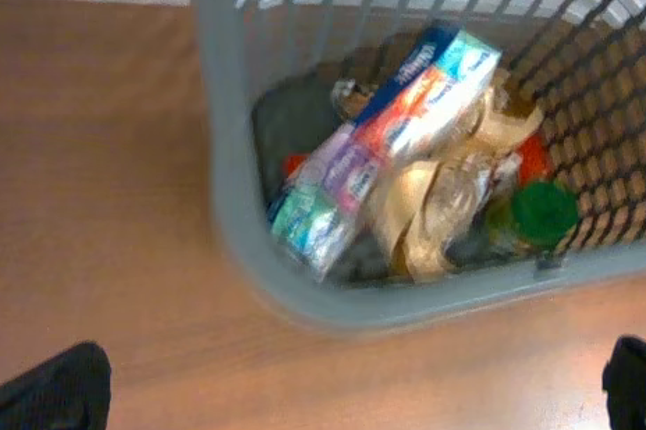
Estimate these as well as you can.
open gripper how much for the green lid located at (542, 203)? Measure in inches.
2.5
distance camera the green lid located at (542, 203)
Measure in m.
0.468
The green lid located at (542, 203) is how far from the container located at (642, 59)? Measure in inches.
6.7
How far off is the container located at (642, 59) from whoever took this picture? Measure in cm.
44.0
